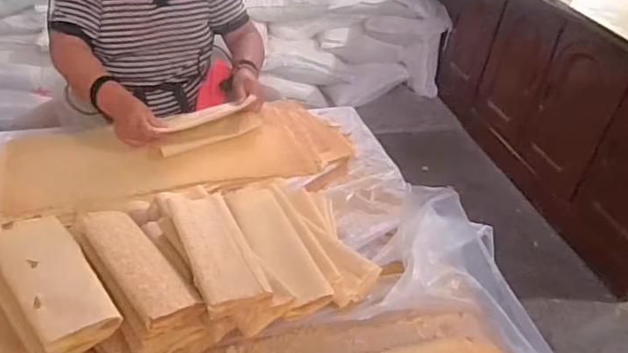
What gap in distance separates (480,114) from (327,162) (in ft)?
4.116

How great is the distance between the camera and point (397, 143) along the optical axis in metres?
2.231

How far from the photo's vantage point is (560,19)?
177.1 cm

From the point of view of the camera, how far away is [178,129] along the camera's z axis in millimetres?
1187

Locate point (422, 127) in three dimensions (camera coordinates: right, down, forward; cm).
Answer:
(47.0, -21.3, 227.5)

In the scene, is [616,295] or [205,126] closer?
[205,126]

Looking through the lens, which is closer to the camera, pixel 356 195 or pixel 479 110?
pixel 356 195

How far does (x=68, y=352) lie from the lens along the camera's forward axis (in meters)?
0.677

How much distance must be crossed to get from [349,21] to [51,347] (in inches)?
72.56

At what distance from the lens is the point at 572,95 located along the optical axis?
5.852ft

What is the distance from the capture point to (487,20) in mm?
2136

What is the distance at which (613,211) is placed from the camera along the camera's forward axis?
5.611 feet

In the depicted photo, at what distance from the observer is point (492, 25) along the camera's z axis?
2.106m

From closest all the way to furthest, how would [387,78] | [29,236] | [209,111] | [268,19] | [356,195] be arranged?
[29,236]
[356,195]
[209,111]
[268,19]
[387,78]

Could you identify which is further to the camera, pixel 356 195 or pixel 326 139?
pixel 326 139

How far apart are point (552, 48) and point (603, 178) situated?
0.480 meters

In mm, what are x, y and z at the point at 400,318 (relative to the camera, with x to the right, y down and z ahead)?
(147, 241, 890)

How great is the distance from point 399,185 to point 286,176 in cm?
24.5

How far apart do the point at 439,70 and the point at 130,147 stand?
5.570 feet

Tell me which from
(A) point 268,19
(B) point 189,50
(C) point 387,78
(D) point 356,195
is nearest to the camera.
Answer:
(D) point 356,195

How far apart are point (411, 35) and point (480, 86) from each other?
392mm

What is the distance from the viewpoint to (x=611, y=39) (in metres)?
1.600

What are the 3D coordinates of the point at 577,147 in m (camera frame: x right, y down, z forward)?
(0.898, -0.100, 1.798)
